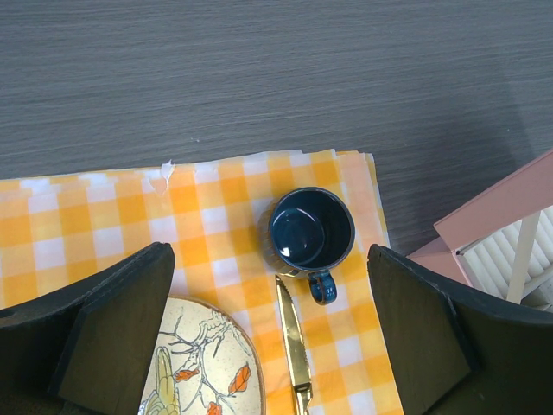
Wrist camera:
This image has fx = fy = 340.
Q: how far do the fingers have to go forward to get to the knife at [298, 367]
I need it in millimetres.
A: About 8 millimetres.
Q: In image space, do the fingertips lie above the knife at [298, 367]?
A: Yes.
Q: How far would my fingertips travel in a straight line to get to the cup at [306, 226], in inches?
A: About 7.9 inches.
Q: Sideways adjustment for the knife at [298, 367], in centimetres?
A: 2.3 centimetres to the right.
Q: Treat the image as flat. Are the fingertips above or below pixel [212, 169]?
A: Below.
